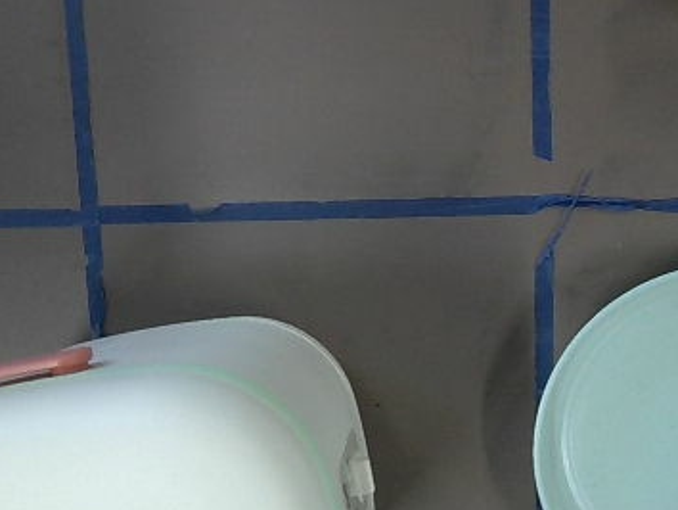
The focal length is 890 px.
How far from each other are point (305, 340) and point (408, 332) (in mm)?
63

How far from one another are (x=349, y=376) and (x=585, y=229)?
0.15 m

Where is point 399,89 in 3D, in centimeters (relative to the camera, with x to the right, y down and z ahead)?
(3.2, -8.7, 46.6)

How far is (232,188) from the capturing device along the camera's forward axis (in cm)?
48.6

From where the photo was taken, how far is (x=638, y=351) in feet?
1.48

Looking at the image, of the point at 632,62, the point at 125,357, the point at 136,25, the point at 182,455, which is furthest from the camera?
the point at 136,25

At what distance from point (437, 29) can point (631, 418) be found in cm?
23.0

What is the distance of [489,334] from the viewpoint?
47.5 centimetres

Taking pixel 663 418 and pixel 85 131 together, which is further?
pixel 85 131

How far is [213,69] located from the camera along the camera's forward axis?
18.87 inches

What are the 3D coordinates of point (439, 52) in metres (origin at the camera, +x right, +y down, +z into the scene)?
(0.052, -0.105, 0.460)

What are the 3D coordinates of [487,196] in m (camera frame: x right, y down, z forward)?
(0.079, -0.031, 0.466)

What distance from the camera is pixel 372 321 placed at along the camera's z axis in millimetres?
484

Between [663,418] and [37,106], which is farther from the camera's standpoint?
[37,106]

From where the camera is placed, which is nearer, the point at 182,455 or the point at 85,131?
the point at 182,455

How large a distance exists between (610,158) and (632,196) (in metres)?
0.02

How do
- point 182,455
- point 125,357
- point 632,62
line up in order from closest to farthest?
point 182,455 < point 125,357 < point 632,62

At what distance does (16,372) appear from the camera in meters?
0.36

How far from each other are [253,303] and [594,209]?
191mm

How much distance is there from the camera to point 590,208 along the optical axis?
45.9 centimetres

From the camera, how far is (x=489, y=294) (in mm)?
472

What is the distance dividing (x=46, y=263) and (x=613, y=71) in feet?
1.05

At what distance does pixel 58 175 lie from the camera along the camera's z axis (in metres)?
0.50
